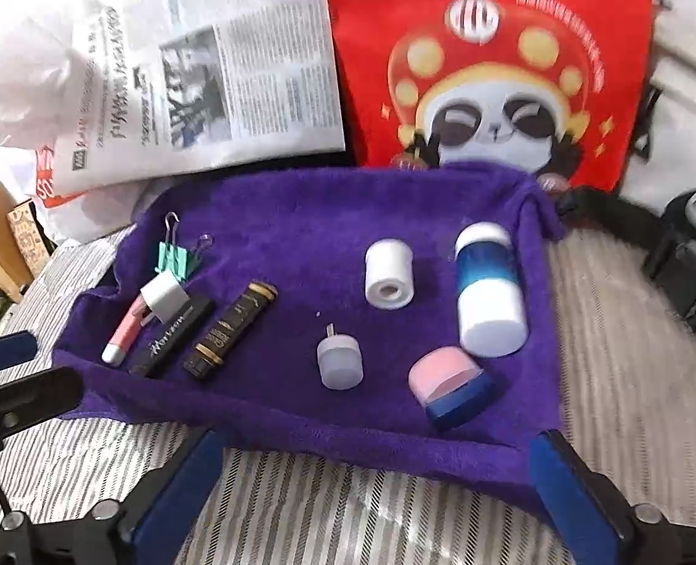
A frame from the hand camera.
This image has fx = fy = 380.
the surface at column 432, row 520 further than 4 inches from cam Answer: yes
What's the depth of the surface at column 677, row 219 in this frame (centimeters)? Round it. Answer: about 21 centimeters
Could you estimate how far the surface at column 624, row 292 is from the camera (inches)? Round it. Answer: about 8 inches
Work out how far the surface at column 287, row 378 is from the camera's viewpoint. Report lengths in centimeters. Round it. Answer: about 21 centimeters
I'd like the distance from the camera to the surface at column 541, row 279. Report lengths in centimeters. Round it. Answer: about 19 centimeters
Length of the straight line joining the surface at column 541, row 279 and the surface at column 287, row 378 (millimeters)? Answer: about 155 millimeters
